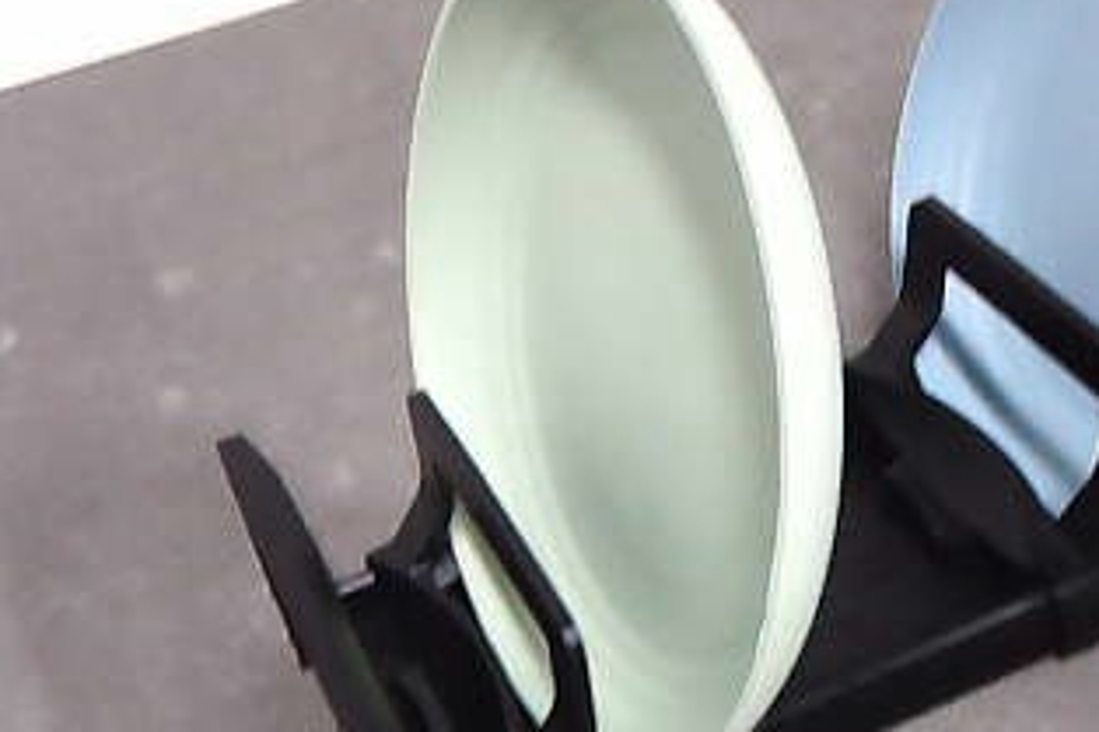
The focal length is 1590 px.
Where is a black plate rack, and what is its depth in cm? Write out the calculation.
Position in the image: (957, 583)
Opposite edges: (926, 203), (1075, 648)
Size in pixels = √((1075 − 926)² + (648 − 203)²) = 469 px
Real size ≈ 13.2 cm
Depth = focal length × real size ÷ size in pixels = 1590 × 13.2 ÷ 469 = 44.8 cm
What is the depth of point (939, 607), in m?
0.422
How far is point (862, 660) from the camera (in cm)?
40.8
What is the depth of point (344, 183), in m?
0.639
